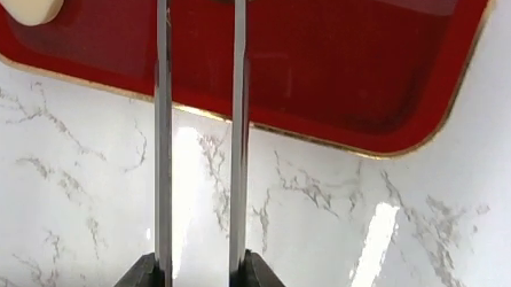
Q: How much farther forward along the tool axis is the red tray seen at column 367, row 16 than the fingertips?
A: Approximately 0.130 metres.
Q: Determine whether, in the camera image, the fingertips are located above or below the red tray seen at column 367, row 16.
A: Below.
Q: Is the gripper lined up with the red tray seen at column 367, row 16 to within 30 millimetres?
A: No.
